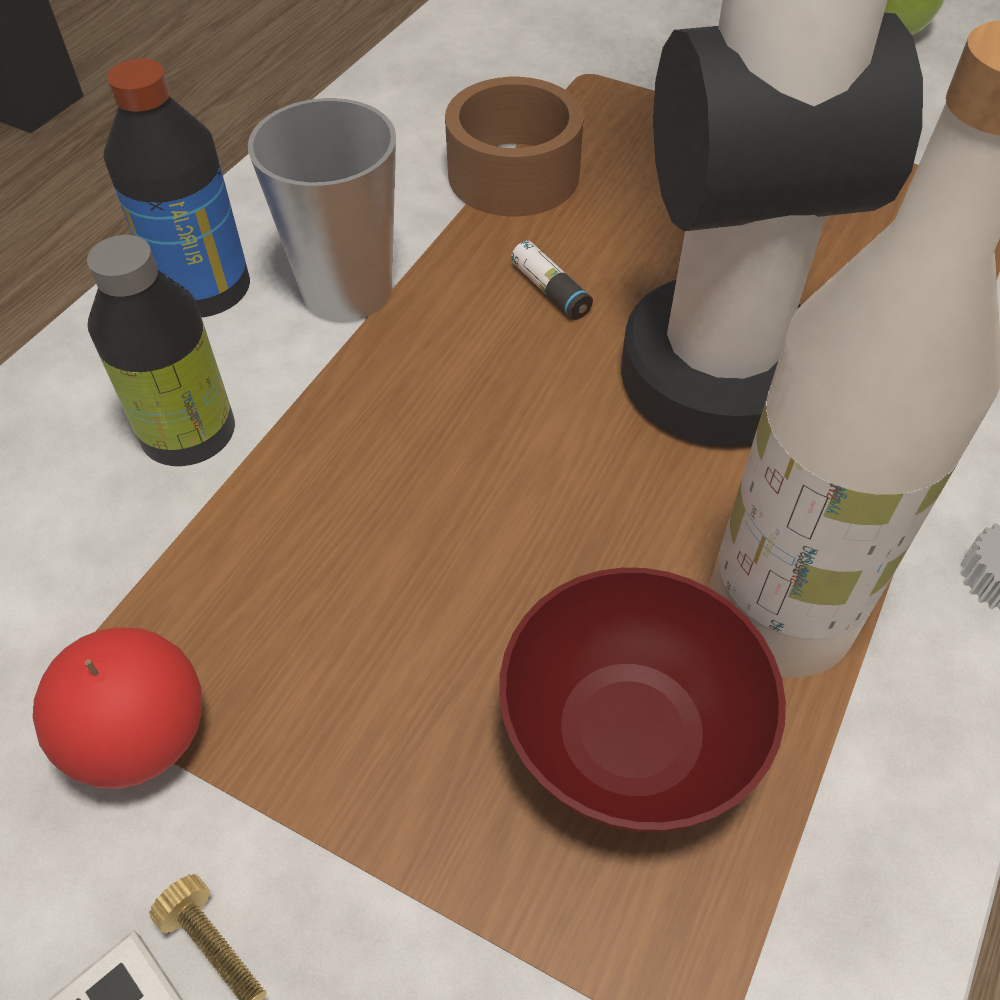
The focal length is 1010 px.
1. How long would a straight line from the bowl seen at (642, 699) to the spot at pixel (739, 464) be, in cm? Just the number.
16.1
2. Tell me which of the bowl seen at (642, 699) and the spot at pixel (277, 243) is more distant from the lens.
spot at pixel (277, 243)
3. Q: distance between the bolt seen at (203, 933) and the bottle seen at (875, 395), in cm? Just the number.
33.3
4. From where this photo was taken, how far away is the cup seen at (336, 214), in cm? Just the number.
56.3
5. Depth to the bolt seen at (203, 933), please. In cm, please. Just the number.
40.9
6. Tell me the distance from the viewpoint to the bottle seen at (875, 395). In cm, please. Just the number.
33.9
